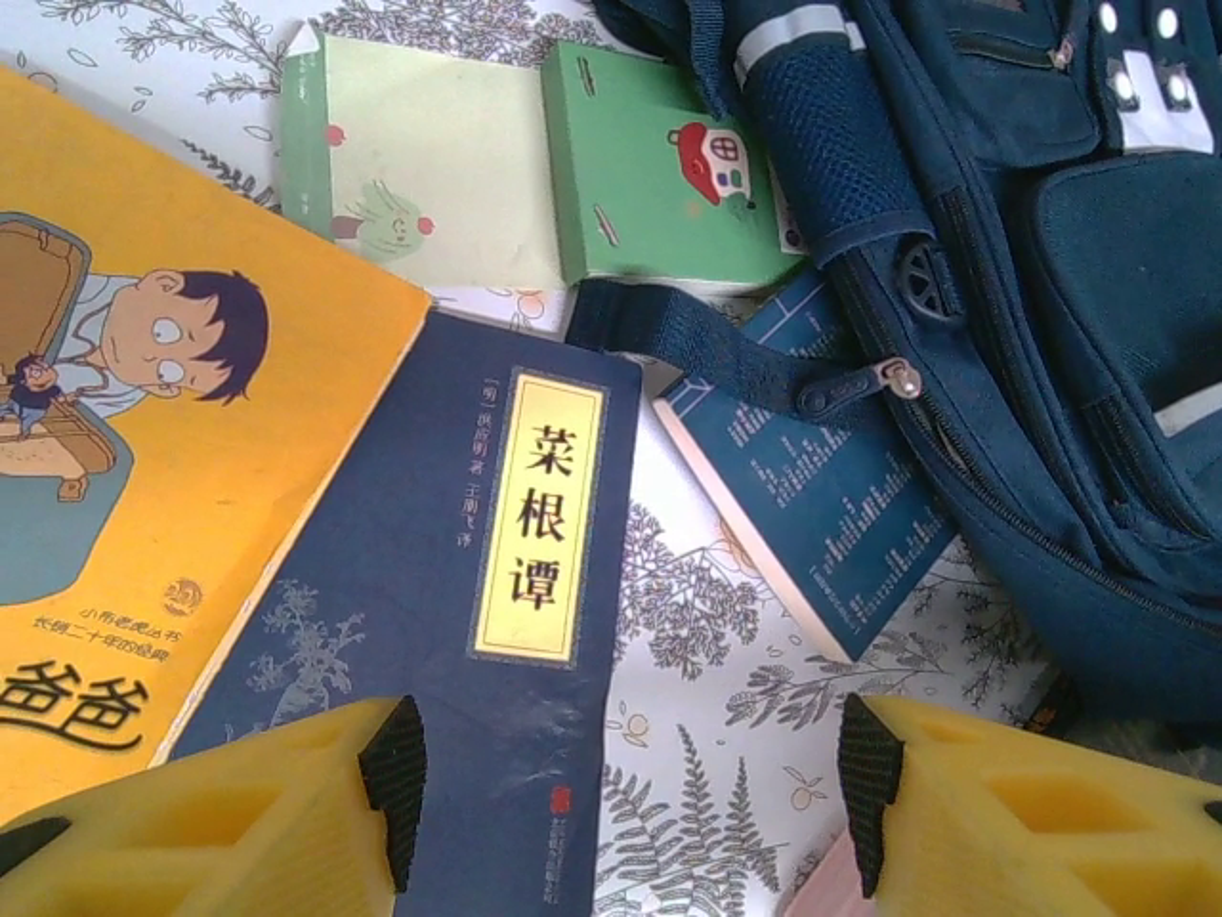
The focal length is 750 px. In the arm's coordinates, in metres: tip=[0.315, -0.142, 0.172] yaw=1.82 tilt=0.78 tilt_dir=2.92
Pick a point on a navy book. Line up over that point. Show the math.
Navy book: pixel (440, 629)
Spot straight below the gripper: (437, 676)
Offset right in the picture ≈ 0.001 m
Offset up in the picture ≈ 0.014 m
Picture right, in the arm's axes = (cos(yaw), sin(yaw)) = (cos(1.82), sin(1.82)) = (-0.247, 0.969)
Picture up, in the arm's axes = (-sin(yaw), cos(yaw)) = (-0.969, -0.247)
Move = offset right × picture right + offset up × picture up = 0.001 × (-0.247, 0.969) + 0.014 × (-0.969, -0.247) = (-0.014, -0.002) m
New position = tip + move = (0.315, -0.142) + (-0.014, -0.002) = (0.301, -0.144) m
Distance to move = √((-0.014)² + (-0.002)²) = 0.014 m
Lined up before moving (within 0.02 m)? 0.014 < 0.02, so yes
